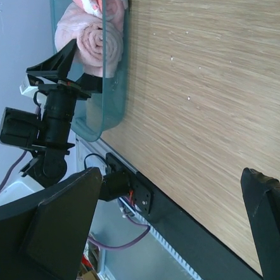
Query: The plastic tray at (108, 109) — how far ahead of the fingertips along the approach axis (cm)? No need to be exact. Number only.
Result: 30
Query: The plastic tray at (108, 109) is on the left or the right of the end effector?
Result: left
